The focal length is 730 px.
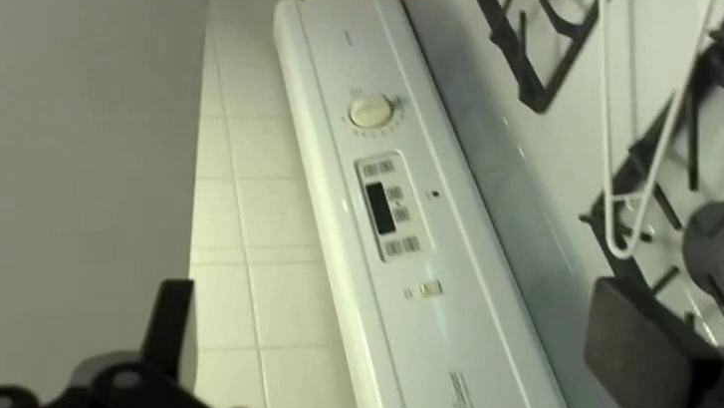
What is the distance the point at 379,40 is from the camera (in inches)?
34.92

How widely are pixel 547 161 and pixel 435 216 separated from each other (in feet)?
0.507

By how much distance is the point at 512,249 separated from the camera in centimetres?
77.5

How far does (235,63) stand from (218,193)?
250 mm

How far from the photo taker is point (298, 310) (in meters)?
0.803

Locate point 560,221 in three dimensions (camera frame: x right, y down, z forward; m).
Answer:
(0.198, 0.019, 0.781)

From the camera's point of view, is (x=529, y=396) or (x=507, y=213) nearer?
(x=529, y=396)

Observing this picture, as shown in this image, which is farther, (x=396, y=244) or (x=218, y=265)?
(x=218, y=265)

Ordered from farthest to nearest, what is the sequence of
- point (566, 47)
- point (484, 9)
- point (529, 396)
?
point (484, 9), point (566, 47), point (529, 396)

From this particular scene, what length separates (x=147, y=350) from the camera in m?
0.122

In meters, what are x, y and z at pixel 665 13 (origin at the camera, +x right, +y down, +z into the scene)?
(0.239, -0.152, 0.627)

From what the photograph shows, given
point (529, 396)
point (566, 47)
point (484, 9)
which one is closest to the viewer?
point (529, 396)

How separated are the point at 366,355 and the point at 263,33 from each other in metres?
0.626

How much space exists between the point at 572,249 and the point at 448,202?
134 millimetres

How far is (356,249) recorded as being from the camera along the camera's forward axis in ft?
2.320

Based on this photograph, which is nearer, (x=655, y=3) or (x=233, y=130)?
(x=655, y=3)

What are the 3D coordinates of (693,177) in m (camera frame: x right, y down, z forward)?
(0.253, -0.021, 0.609)

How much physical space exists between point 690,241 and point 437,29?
47.4cm

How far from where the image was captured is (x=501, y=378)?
0.628 meters

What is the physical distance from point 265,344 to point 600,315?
64.4 centimetres

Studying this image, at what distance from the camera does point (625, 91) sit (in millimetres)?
676

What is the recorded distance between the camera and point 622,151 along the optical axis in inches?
27.00

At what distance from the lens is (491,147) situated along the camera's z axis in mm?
862
